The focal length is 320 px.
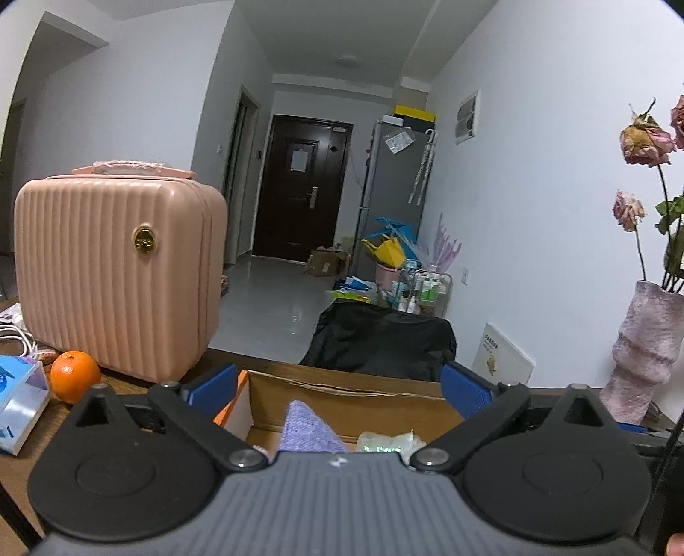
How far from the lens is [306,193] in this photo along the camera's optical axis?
14.728 feet

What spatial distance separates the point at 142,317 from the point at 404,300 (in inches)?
74.54

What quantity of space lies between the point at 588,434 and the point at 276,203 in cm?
473.1

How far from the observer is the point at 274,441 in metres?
0.289

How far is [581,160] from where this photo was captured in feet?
2.585

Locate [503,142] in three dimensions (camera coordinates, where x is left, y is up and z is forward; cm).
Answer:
(-83.8, 73.9, 136.8)

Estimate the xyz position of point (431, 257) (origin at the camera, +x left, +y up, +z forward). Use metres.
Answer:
(-0.693, 0.221, 2.368)

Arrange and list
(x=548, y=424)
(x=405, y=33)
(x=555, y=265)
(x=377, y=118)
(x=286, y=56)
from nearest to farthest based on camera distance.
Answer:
1. (x=548, y=424)
2. (x=555, y=265)
3. (x=405, y=33)
4. (x=286, y=56)
5. (x=377, y=118)

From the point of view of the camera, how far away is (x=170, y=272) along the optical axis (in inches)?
11.03

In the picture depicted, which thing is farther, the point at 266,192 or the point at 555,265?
the point at 266,192

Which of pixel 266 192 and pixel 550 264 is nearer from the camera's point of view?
pixel 550 264

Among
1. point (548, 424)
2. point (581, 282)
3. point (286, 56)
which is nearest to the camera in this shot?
point (548, 424)

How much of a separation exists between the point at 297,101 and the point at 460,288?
148.50 inches

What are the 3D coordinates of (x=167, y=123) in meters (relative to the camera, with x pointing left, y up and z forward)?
(1.431, 1.342, 2.114)

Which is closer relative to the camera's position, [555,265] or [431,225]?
[555,265]

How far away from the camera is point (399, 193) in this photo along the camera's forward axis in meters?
2.782

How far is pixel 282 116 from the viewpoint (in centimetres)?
414.9

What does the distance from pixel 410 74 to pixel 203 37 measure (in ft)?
7.222

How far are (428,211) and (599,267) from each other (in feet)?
6.582

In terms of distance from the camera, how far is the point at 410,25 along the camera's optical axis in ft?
6.856

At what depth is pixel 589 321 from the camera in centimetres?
73.0

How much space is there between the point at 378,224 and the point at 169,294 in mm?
2628

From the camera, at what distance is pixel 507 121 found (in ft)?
4.316
